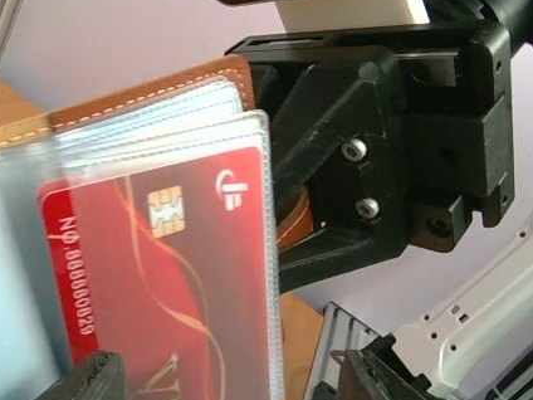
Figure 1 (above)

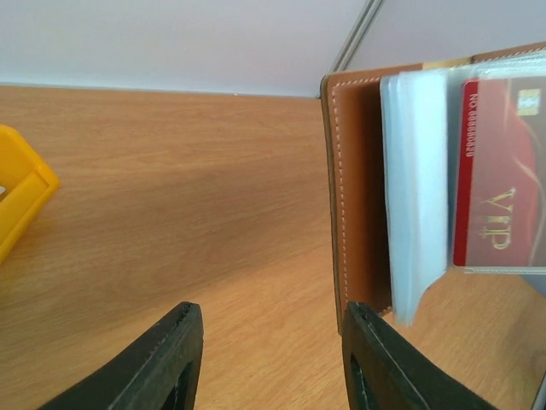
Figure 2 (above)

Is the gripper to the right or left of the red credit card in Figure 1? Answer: right
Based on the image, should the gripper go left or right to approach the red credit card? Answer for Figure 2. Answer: right
